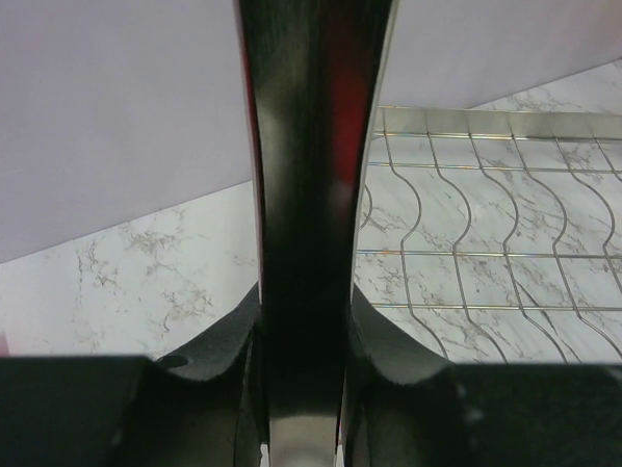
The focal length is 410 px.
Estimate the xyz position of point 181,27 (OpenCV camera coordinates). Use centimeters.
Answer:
(-7.8, -12.4, 24.4)

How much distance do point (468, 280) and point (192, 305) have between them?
0.734 feet

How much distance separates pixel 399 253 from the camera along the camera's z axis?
1.140 feet

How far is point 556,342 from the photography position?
30.9cm

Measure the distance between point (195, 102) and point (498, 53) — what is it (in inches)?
11.83

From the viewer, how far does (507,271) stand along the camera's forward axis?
0.34 m

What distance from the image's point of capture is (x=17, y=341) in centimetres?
29.7

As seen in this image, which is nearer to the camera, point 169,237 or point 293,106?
point 293,106

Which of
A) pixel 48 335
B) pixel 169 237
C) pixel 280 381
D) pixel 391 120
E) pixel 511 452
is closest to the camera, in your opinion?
pixel 511 452

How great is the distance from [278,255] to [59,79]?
22.9cm

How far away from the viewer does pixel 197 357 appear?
3.04 inches

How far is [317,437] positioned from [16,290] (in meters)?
0.31

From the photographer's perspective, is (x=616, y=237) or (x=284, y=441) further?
(x=616, y=237)

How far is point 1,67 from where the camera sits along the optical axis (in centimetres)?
21.9

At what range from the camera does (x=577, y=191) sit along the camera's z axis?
389 millimetres

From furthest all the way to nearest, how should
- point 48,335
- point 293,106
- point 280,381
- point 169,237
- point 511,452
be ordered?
point 169,237 > point 48,335 > point 280,381 > point 293,106 > point 511,452

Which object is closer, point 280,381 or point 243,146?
point 280,381

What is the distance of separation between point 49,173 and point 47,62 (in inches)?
3.37

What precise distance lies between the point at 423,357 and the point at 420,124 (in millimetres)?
382

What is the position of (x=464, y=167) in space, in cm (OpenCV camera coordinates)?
(15.2, -6.5, 40.1)

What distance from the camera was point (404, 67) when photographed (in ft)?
1.18

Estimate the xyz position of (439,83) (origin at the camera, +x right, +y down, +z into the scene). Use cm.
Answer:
(12.5, -14.6, 39.5)

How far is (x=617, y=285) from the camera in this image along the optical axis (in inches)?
13.24
